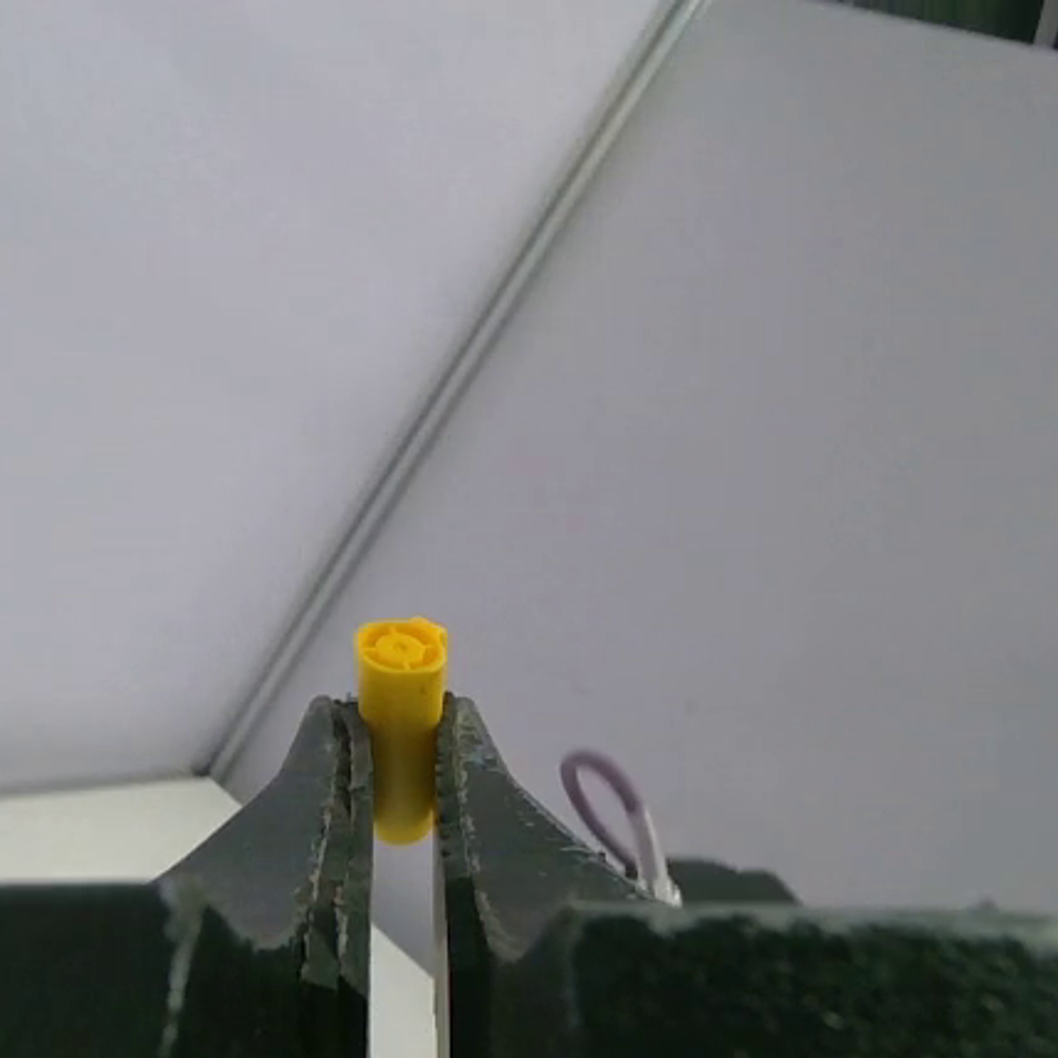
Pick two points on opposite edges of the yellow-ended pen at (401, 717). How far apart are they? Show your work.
True span ≈ 3.3 cm
Endpoints: (401, 621), (401, 844)
Span in pixels = 844 - 621 = 223 px
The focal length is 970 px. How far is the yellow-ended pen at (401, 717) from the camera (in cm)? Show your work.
Distance = focal length × true span / span in pixels = 970 × 3.3 / 223 = 14.4 cm
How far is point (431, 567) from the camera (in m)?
0.953
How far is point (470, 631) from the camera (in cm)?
92.8
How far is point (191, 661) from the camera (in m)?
0.892
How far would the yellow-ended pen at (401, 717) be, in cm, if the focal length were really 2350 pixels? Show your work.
Distance = focal length × true span / span in pixels = 2350 × 3.3 / 223 = 34.8 cm
